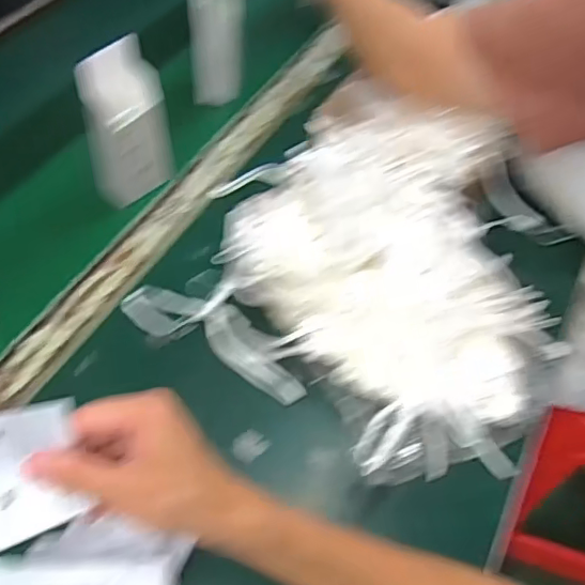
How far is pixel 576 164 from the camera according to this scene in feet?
1.976

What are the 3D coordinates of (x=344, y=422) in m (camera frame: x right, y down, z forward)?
(0.045, 0.113, 0.522)

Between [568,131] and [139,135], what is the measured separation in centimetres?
42.1

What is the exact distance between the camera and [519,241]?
682 millimetres

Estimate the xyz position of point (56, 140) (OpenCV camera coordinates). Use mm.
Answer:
(-344, -220, 884)

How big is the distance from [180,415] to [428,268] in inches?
10.26

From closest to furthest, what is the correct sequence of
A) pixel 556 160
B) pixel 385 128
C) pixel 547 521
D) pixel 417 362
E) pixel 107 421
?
pixel 107 421, pixel 417 362, pixel 556 160, pixel 385 128, pixel 547 521

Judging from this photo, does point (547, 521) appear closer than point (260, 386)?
No

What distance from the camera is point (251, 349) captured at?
0.564 m

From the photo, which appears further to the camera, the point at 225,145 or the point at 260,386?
the point at 225,145

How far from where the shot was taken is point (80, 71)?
0.588m

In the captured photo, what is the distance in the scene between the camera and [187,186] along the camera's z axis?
68.8 centimetres

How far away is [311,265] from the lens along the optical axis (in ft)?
1.818

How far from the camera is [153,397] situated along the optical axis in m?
0.387

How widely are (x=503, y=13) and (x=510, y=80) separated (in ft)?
0.194

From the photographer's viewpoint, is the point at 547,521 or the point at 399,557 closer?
the point at 399,557

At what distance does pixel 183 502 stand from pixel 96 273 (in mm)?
322

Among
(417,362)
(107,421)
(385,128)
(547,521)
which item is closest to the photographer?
(107,421)

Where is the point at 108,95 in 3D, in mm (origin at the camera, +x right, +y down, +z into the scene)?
(-183, -195, 607)

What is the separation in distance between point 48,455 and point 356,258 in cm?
29.1

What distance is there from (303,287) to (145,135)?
24.8 centimetres

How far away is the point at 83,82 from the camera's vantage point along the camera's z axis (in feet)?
1.946

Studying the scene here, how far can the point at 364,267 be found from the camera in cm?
53.5
